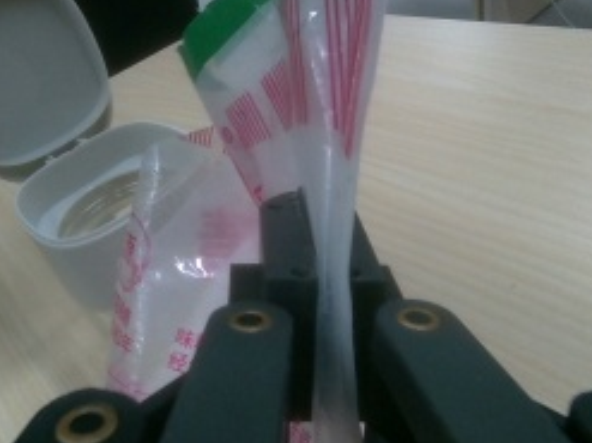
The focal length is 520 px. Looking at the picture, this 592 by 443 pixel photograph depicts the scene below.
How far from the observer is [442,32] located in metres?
0.51

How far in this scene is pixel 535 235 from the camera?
0.28 meters

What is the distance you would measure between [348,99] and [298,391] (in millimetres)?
51

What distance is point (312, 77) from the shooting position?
3.94 inches

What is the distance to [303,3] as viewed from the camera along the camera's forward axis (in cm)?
10.1

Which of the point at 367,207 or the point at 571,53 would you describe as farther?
the point at 571,53

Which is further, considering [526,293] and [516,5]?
[516,5]

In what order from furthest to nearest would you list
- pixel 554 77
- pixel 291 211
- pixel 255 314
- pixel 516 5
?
pixel 516 5, pixel 554 77, pixel 291 211, pixel 255 314

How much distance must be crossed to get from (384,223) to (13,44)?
0.21 m

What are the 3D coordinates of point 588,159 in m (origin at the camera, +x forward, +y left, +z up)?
(0.324, -0.174, 0.038)

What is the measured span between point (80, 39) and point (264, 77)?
144 mm

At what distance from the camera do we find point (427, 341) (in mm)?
69

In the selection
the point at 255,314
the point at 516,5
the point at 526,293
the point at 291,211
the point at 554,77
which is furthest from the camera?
the point at 516,5

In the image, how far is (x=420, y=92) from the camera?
0.43m

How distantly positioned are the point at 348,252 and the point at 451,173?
26.8 centimetres

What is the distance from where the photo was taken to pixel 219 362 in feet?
0.21

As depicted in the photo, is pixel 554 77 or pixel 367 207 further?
pixel 554 77

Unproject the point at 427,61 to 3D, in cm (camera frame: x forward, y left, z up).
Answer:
(47.0, -11.7, 14.4)

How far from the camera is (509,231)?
290mm

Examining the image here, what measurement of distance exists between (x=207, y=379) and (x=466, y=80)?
0.42 metres

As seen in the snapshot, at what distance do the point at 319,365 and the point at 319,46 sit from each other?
0.06 metres

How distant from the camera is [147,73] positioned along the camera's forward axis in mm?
581

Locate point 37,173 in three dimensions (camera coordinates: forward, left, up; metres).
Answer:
(0.221, 0.115, 0.021)
